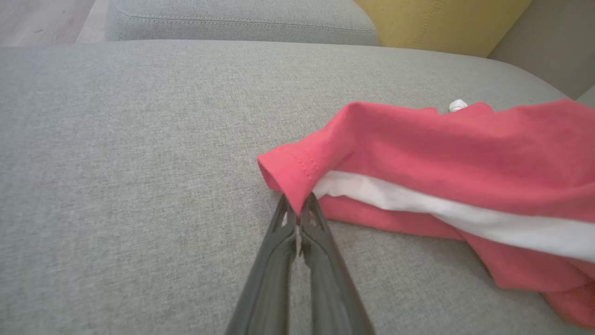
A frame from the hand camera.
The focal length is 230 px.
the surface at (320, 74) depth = 233 millimeters.
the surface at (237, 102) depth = 181 millimeters.
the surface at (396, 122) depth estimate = 112 millimeters.
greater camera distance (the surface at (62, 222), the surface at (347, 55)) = The surface at (347, 55).
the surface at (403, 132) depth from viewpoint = 114 millimeters.
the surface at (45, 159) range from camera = 124 millimeters.
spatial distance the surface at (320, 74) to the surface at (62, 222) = 228 millimeters.
